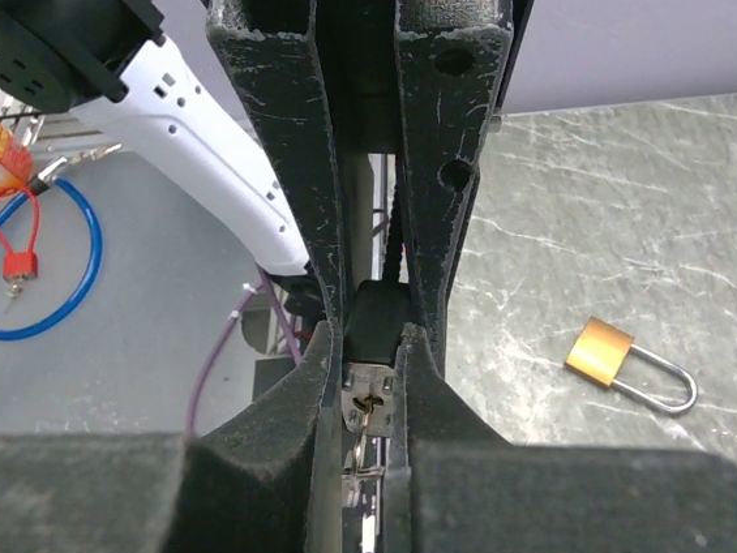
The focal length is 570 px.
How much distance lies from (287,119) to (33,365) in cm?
64.1

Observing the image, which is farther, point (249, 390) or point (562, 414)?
point (249, 390)

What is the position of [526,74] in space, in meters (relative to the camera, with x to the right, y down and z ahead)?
(0.192, -0.244, 0.672)

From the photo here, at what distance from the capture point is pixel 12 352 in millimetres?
655

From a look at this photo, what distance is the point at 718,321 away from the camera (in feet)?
1.736

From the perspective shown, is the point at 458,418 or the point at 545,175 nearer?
the point at 458,418

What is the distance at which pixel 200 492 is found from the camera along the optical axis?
3.3 cm

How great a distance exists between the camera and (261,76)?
4.45 inches

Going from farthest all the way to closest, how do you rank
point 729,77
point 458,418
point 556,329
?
point 729,77, point 556,329, point 458,418

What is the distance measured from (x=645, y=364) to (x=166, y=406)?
47.5 centimetres

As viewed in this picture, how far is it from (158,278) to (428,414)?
2.073ft

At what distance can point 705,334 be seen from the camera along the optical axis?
0.525 meters

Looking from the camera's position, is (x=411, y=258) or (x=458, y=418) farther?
(x=411, y=258)

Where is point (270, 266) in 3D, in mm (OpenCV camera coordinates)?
(-79, -8, 468)

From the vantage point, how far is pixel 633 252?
0.579 m

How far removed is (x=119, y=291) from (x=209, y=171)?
33.9 cm

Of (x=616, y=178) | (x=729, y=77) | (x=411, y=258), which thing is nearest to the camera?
(x=411, y=258)

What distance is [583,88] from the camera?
2.252ft

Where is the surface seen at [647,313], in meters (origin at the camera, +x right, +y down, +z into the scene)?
(0.277, 0.037, 0.546)

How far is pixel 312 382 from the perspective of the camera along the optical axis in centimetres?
10.2

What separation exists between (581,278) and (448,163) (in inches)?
19.31

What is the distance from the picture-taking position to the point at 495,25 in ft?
0.327

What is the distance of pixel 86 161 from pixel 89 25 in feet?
1.706
